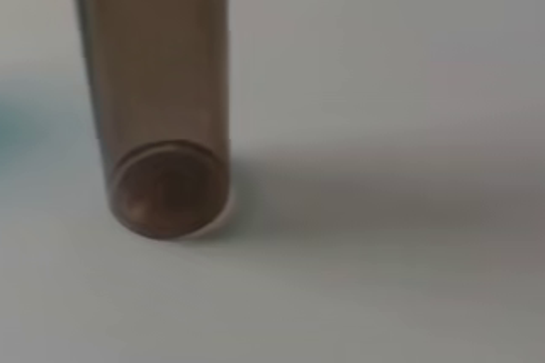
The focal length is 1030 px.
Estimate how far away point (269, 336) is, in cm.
45.3
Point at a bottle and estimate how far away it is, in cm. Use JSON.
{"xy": [148, 51], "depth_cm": 40.2}
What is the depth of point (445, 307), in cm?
46.2
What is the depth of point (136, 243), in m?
0.49
